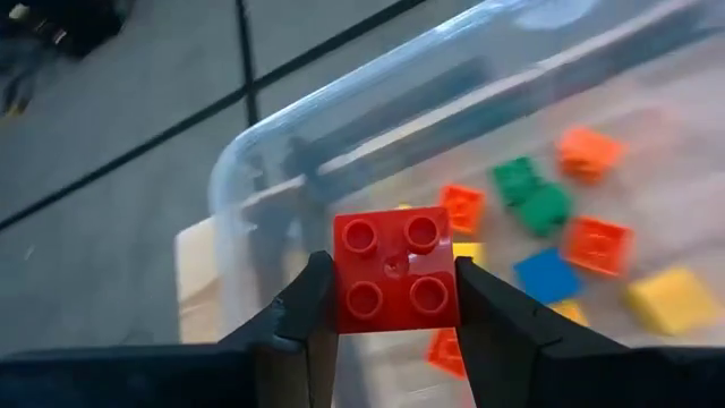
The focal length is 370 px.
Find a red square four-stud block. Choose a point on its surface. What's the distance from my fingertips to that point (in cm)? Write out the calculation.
Where the fingertips would meet: pixel (399, 271), depth ≈ 11.0 cm
Red square four-stud block: pixel (394, 272), depth ≈ 9.2 cm
Ahead = object depth - fingertip depth = 9.2 - 11.0 = -1.8 cm
Right of the fingertips ≈ -0.3 cm
Down from the fingertips ≈ -0.3 cm
Total distance = √(ahead² + right² + down²) = √((-1.8)² + (-0.3)² + (-0.3)²) = 1.8 cm
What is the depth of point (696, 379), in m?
0.036
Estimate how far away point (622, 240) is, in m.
0.235
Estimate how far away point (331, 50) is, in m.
1.534
